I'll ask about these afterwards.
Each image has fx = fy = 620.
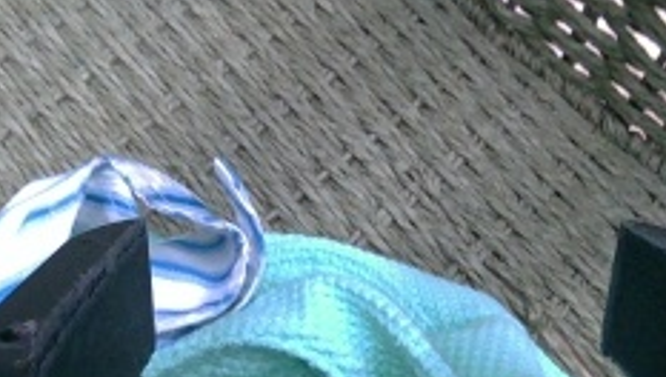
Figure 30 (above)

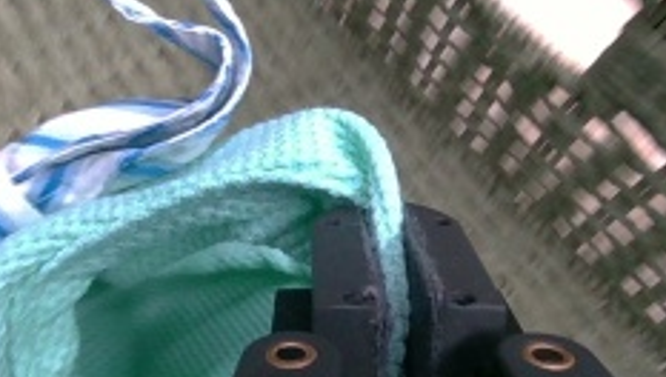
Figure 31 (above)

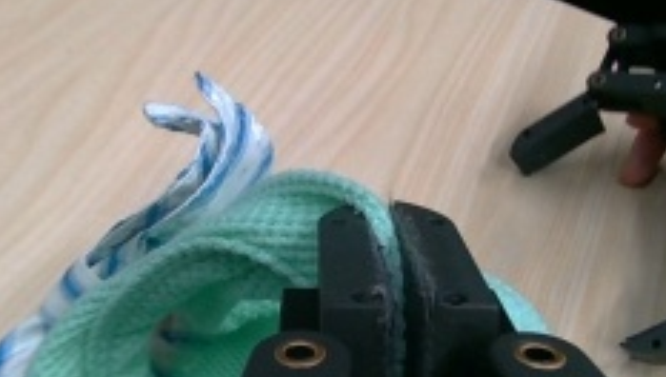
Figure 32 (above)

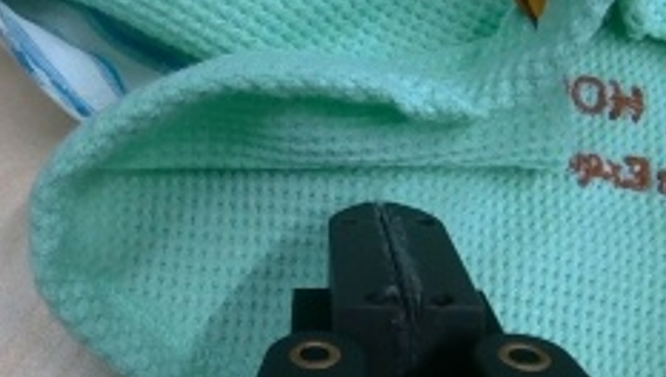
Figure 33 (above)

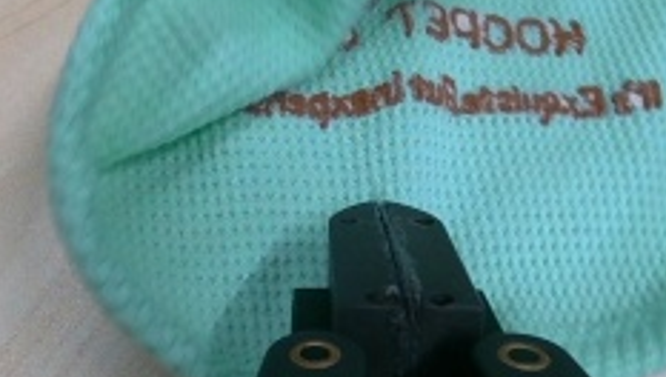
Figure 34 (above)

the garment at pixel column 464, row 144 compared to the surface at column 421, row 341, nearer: The surface at column 421, row 341
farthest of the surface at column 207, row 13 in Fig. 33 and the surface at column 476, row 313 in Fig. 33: The surface at column 207, row 13 in Fig. 33
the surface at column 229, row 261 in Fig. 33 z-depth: 0.094 m
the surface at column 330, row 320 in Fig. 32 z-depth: 0.079 m
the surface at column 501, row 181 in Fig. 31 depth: 0.223 m
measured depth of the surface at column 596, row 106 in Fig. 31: 0.167 m
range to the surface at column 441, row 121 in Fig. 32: 0.302 m
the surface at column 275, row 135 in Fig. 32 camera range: 0.279 m
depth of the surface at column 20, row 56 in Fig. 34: 0.124 m
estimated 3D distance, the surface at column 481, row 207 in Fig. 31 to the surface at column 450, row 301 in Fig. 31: 0.151 m
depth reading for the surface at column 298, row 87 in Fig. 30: 0.200 m
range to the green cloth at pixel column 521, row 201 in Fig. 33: 0.104 m
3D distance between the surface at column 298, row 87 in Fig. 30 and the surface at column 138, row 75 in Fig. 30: 0.052 m
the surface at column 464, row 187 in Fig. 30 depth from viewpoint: 0.188 m
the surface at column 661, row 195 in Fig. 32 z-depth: 0.293 m
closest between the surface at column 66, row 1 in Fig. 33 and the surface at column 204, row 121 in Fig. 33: The surface at column 204, row 121 in Fig. 33
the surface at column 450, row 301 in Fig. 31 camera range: 0.080 m
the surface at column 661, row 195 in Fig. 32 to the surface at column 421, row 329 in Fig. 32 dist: 0.256 m
